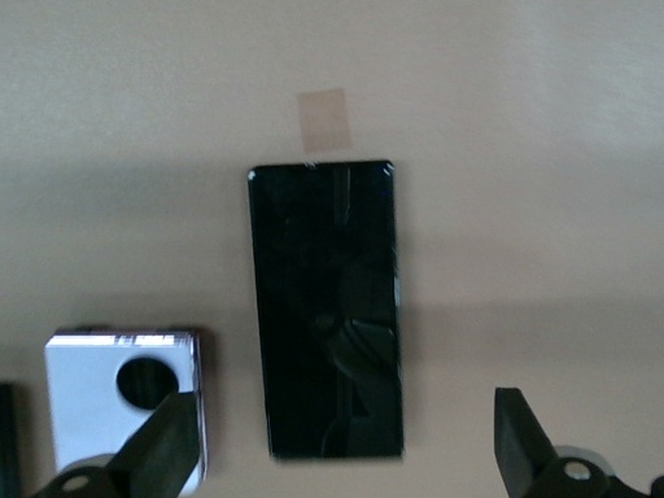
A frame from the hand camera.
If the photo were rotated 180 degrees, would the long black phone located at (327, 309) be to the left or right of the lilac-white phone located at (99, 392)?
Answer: left
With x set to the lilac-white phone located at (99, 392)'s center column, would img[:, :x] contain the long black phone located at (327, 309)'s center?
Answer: no
